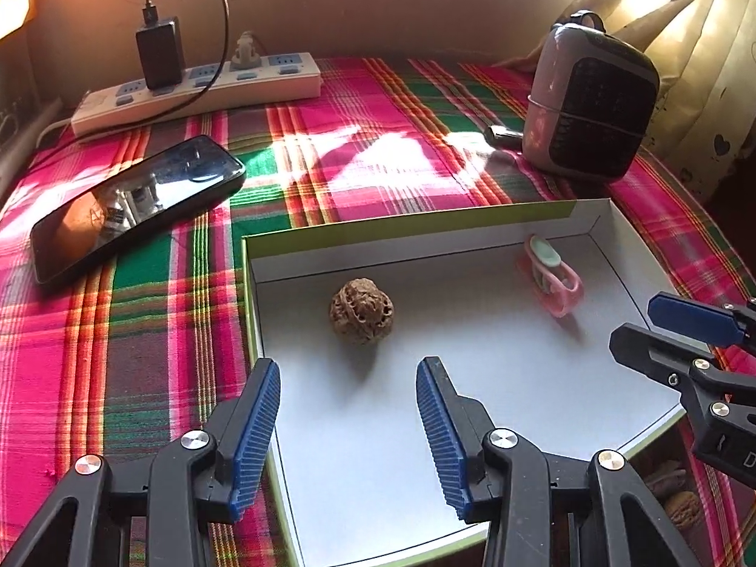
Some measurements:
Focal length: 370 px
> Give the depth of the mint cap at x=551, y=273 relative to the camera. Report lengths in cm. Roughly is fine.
The depth is 19 cm.
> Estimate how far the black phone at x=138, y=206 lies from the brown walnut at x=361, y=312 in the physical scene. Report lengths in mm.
About 164 mm apart.
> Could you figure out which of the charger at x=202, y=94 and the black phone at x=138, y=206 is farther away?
The charger sits farther back.
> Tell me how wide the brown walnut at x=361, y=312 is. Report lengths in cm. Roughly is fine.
3 cm wide.
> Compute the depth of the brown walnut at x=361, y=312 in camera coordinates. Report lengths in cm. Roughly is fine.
Maybe 16 cm.
